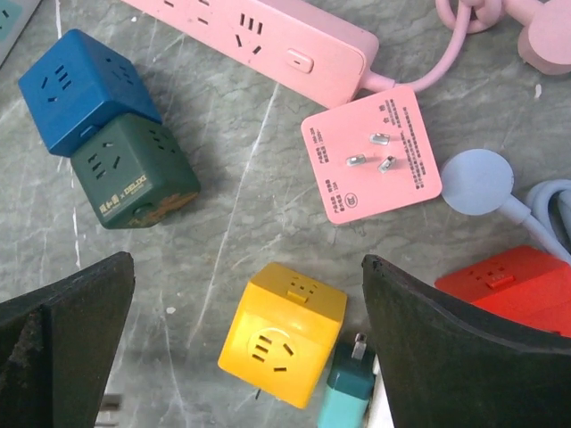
1. Scanning this photo from top to bottom, which do you reach first, the green cube at (136,177) or the yellow cube socket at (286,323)?
(A) the green cube (B) the yellow cube socket
(A)
2. Rotate this image 180 degrees: would the yellow cube socket then appear higher than the green cube at (136,177)?
(A) no (B) yes
(B)
3. To make the yellow cube socket bump the green cube at (136,177) by a sideways shove, should the shove go rightward or leftward, as the camera sees it?
(A) leftward (B) rightward
(A)
4. True or false: from the camera, it is false that the yellow cube socket is right of the green cube at (136,177)?
(A) true (B) false
(B)
